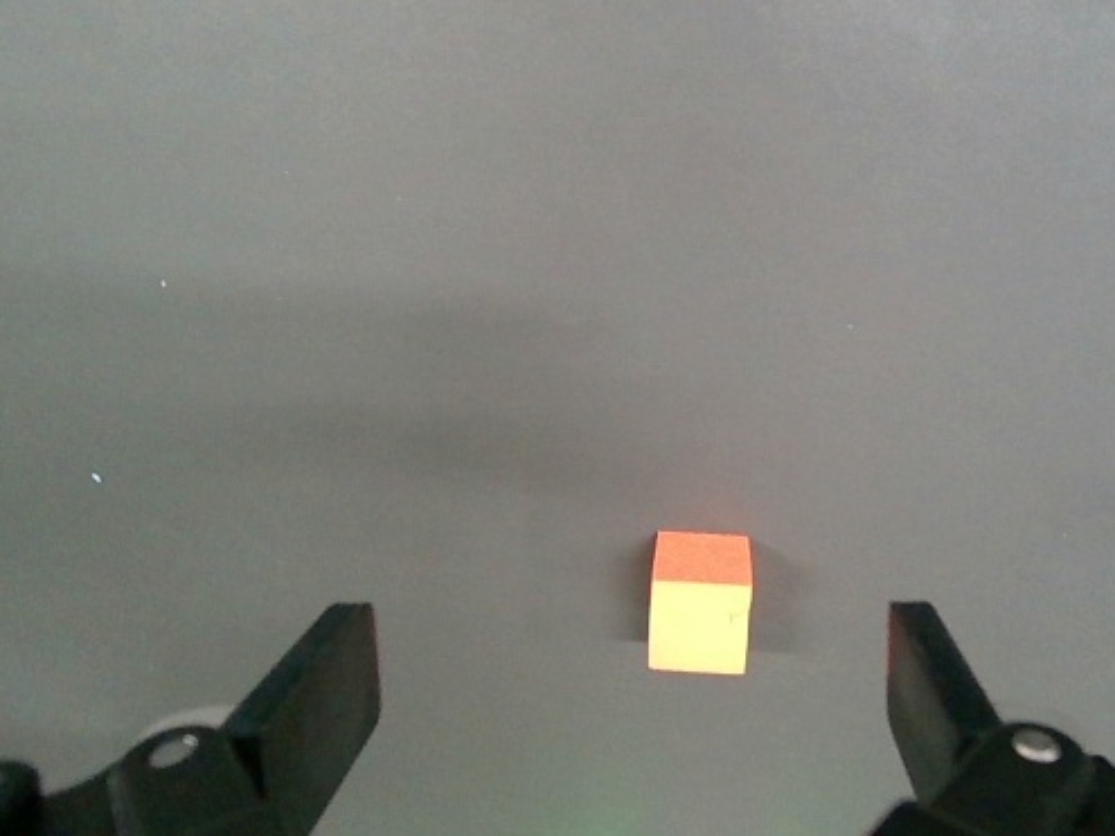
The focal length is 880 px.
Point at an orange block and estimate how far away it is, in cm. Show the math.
Location: (699, 568)
Opposite edges: (696, 670), (704, 535)
Size in the image = √((704 − 696)² + (670 − 535)²) = 135 px
True size ≈ 8.1 cm
Distance from the camera = focal length × true size ÷ size in the image = 880 × 8.1 ÷ 135 = 52.8 cm
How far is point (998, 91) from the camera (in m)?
0.49
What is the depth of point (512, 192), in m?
0.51
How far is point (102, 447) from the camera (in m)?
0.57
